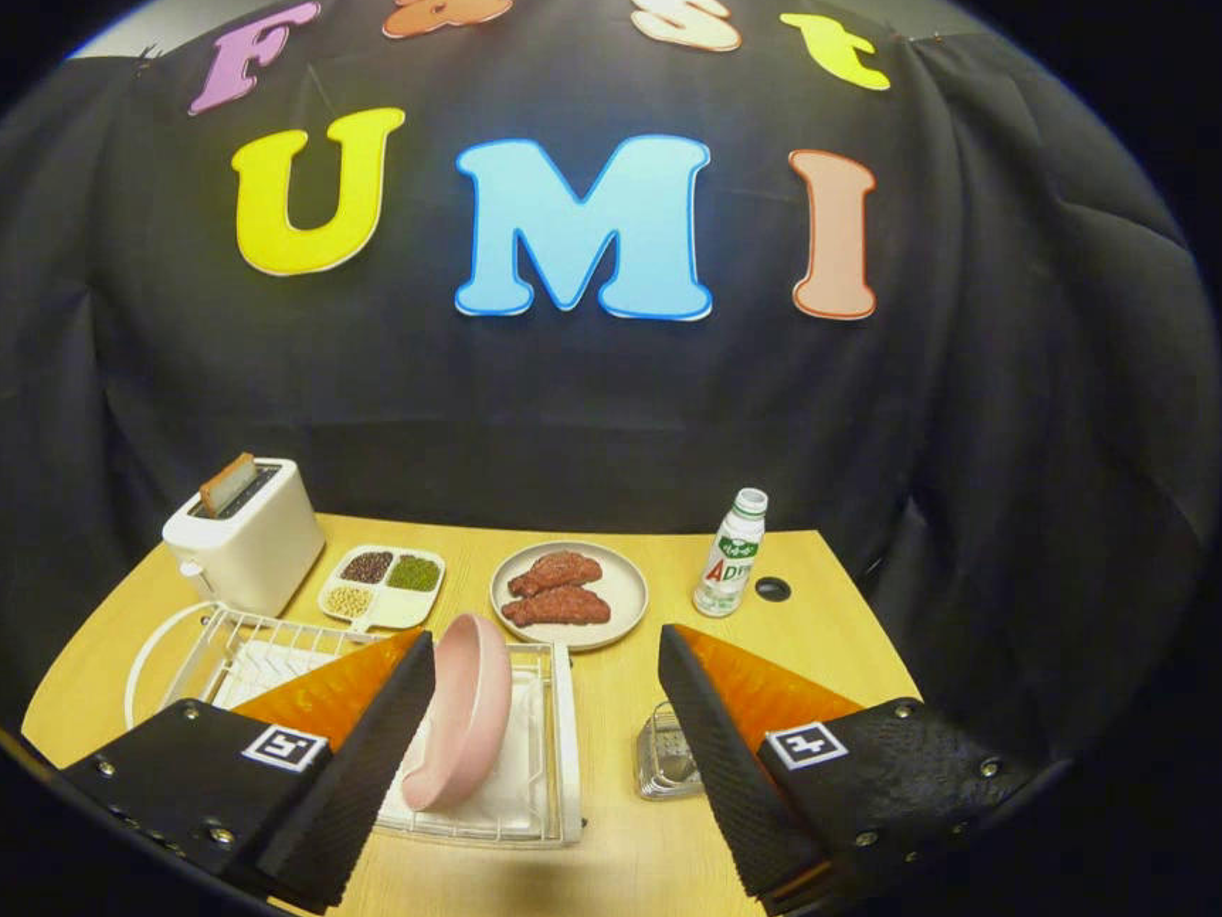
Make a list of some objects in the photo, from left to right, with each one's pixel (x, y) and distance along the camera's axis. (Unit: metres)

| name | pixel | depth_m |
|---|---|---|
| bread slice | [217, 492] | 0.470 |
| white toaster | [251, 554] | 0.462 |
| yellow letter U | [267, 238] | 0.545 |
| white divided tray | [390, 608] | 0.523 |
| white dish rack | [530, 797] | 0.287 |
| fried chicken piece | [566, 567] | 0.605 |
| fried chicken piece | [570, 604] | 0.539 |
| round plate | [623, 584] | 0.587 |
| blue letter M | [642, 197] | 0.509 |
| white bottle | [727, 567] | 0.489 |

